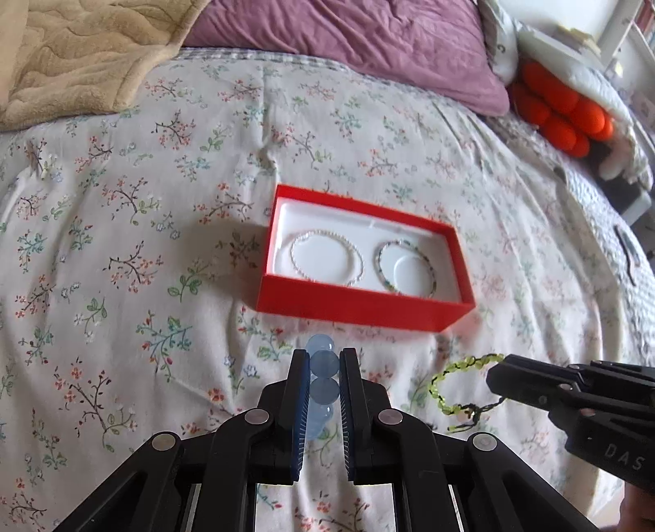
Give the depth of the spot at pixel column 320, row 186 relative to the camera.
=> The spot at pixel column 320, row 186 sits about 33.6 cm away.
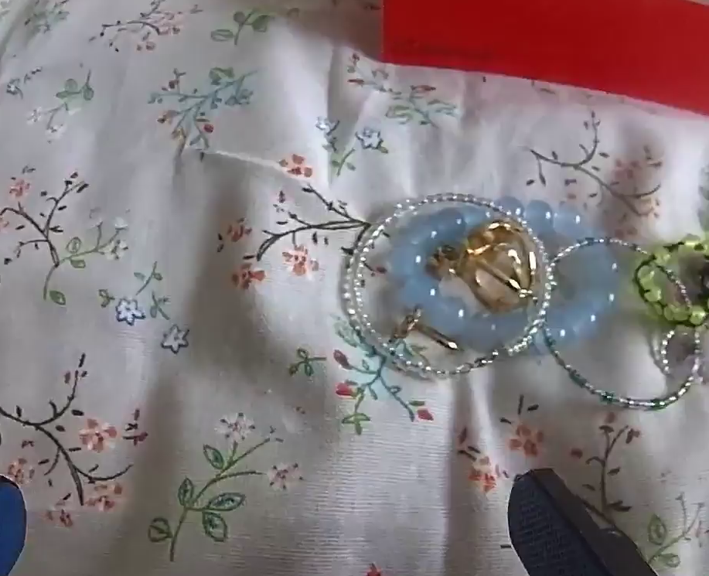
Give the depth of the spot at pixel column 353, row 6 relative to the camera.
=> The spot at pixel column 353, row 6 sits about 23.5 cm away.
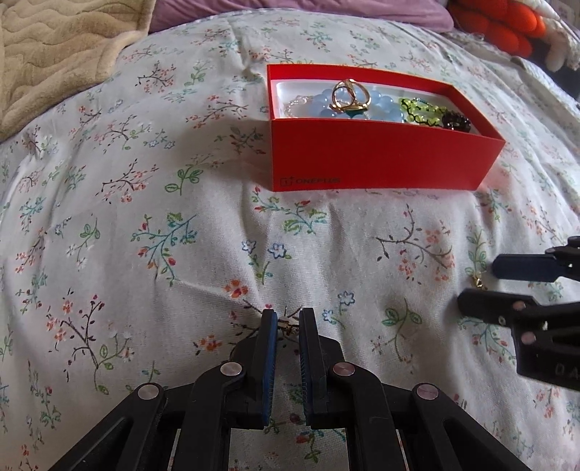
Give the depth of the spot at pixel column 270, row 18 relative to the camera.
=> The spot at pixel column 270, row 18 sits about 32.7 cm away.
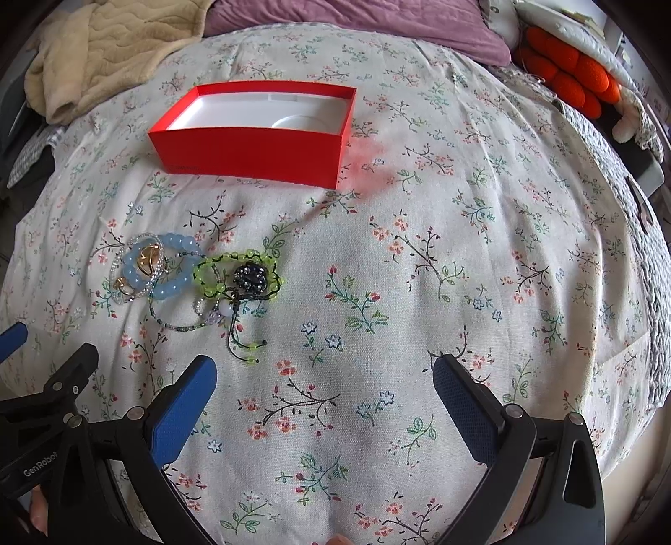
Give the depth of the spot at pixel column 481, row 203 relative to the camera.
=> The spot at pixel column 481, row 203 sits about 20.9 cm away.
